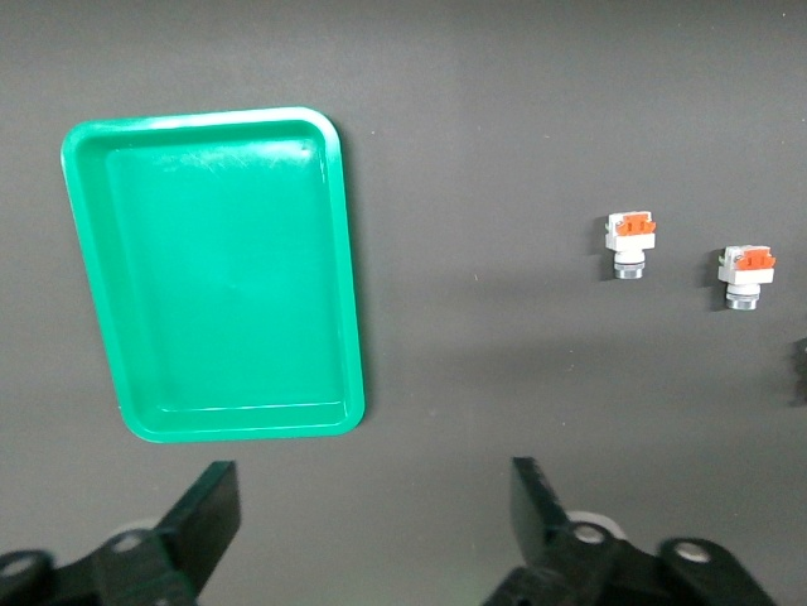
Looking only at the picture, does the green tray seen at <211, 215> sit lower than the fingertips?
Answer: Nope.
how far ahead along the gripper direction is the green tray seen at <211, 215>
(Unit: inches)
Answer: About 13.4 in.
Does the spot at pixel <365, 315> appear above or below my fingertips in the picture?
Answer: Above.
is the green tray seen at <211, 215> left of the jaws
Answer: Yep.
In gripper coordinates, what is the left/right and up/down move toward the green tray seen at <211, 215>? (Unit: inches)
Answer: Left by 7.4 in, up by 5.0 in.
